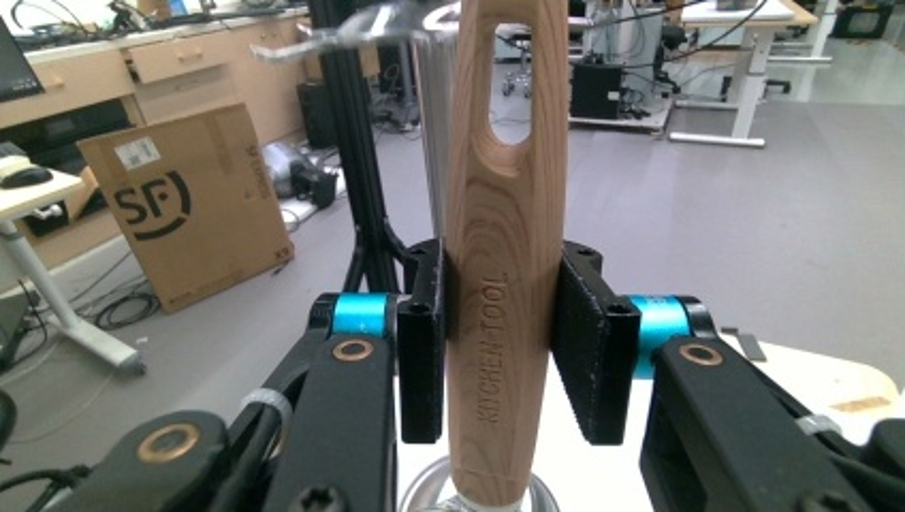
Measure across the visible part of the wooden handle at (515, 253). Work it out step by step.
Actual size ≈ 2.3 cm
Endpoints: (447, 250), (560, 256)
Size in pixels = √((560 - 447)² + (256 - 250)²) = 113 px
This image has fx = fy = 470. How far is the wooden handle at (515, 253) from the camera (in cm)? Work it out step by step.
Distance from the camera = focal length · actual size / size in pixels = 470 · 2.3 / 113 = 9.6 cm
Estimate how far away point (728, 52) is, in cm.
399.5
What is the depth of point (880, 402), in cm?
47.8
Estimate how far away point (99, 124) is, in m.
2.11
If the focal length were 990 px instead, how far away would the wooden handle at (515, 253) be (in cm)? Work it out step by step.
Distance from the camera = focal length · actual size / size in pixels = 990 · 2.3 / 113 = 20.2 cm
